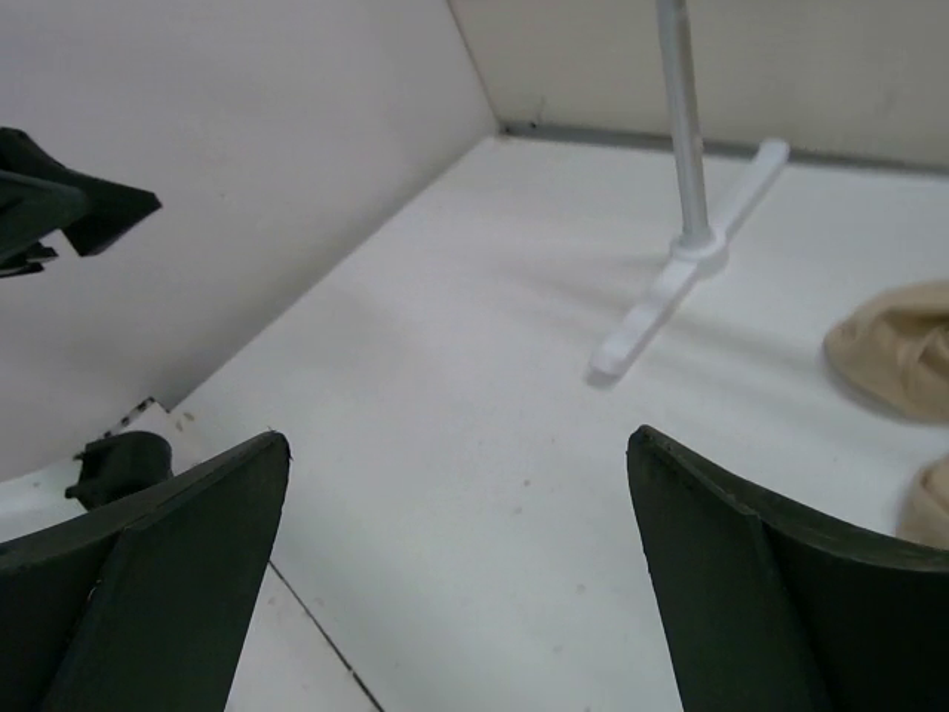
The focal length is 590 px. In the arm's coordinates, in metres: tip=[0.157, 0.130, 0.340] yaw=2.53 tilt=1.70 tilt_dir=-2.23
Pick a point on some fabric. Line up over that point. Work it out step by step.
Fabric: pixel (887, 349)
Where the gripper would land: below the picture
Offset right in the picture ≈ 0.240 m
Offset up in the picture ≈ 0.238 m
Picture right, in the arm's axes = (cos(yaw), sin(yaw)) = (cos(2.53), sin(2.53)) = (-0.819, 0.574)
Picture up, in the arm's axes = (-sin(yaw), cos(yaw)) = (-0.574, -0.819)
Move = offset right × picture right + offset up × picture up = 0.240 × (-0.819, 0.574) + 0.238 × (-0.574, -0.819) = (-0.333, -0.057) m
Target = tip + move = (0.157, 0.130) + (-0.333, -0.057) = (-0.176, 0.073) m
Length of the move = √((-0.333)² + (-0.057)²) = 0.338 m
Lined up already (within 0.02 m)? 0.338 ≥ 0.02, so no
